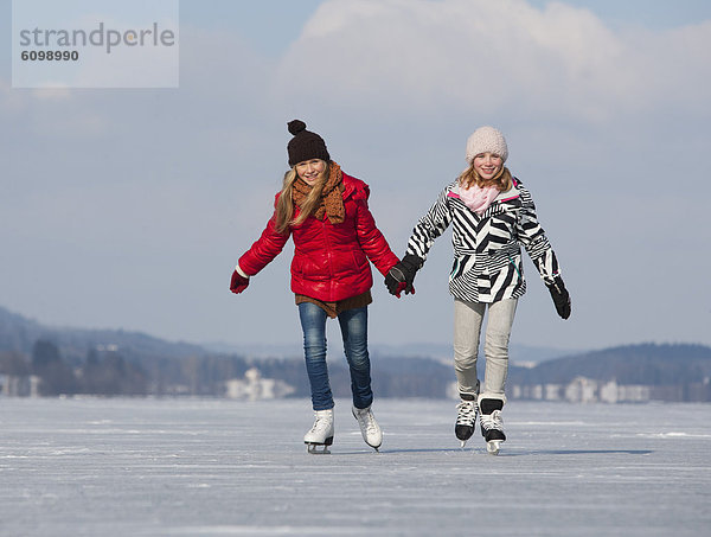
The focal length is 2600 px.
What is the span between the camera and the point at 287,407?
5775cm

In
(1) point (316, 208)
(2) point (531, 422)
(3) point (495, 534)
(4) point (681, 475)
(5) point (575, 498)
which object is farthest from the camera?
(2) point (531, 422)

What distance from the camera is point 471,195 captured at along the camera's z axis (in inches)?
655

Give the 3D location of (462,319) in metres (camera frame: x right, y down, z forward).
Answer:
(0.70, 0.33, 16.91)

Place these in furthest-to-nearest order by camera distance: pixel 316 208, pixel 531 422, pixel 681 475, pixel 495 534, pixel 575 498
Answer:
pixel 531 422, pixel 316 208, pixel 681 475, pixel 575 498, pixel 495 534

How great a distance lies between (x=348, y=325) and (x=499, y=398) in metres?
1.28

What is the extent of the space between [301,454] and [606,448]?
9.89 feet

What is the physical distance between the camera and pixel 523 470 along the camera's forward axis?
1338 cm

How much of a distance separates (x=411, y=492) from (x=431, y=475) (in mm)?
1608

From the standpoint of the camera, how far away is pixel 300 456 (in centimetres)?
1570

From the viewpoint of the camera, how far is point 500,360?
16.4 meters

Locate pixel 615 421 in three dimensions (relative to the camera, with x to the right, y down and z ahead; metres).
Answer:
(3.45, 2.03, 34.47)

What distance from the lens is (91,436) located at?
72.1ft

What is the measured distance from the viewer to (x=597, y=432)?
2572 cm

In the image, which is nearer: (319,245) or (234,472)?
(234,472)

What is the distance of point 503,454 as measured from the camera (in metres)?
16.4

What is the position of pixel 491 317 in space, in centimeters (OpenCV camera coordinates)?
(87, 31, 1661)

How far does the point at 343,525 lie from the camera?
8750 millimetres

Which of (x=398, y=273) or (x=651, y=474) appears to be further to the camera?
(x=398, y=273)

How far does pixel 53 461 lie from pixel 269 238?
9.78 ft

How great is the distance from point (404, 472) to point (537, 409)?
1843 inches

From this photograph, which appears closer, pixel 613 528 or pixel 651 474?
pixel 613 528

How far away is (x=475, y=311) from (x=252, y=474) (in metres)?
4.48
